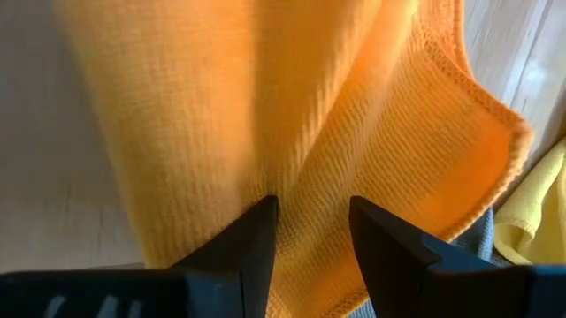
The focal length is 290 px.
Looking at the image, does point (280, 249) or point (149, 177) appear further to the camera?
point (280, 249)

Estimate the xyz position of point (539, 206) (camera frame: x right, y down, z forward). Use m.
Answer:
(0.158, 0.029, 0.178)

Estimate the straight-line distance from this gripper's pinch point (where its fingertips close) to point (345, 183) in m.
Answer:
0.016

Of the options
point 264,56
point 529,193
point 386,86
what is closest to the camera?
point 264,56

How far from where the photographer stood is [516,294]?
0.123 feet

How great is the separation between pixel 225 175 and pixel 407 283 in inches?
2.32

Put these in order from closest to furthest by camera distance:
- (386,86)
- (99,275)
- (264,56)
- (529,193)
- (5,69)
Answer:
(99,275)
(5,69)
(264,56)
(386,86)
(529,193)

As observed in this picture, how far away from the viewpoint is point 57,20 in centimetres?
6.6

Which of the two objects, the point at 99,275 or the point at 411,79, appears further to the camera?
the point at 411,79

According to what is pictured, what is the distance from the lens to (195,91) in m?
0.084

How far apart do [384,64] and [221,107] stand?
2.62 inches

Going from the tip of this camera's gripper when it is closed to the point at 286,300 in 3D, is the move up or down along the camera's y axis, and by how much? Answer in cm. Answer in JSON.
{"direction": "down", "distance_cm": 3.8}

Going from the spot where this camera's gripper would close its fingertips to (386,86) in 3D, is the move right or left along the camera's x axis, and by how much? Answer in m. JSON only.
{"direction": "right", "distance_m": 0.030}

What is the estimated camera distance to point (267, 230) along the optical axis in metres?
0.083

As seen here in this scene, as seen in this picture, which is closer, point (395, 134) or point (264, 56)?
point (264, 56)

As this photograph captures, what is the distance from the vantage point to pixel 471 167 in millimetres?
129

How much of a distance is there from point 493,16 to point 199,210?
0.489 ft

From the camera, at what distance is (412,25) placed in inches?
4.59

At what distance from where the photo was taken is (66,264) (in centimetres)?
8.1

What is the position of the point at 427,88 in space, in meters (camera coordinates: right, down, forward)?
(0.060, -0.031, 0.123)

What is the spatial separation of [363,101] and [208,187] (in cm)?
6.6

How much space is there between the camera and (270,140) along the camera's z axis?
0.329 feet

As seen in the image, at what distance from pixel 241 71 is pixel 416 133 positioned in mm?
78

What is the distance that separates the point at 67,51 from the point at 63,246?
52 millimetres

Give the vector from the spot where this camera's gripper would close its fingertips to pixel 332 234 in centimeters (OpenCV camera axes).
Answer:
(0.8, 1.1, 0.5)

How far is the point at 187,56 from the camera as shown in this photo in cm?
8.1

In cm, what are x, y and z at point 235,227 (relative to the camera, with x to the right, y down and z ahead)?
(-1.4, 1.8, 7.8)
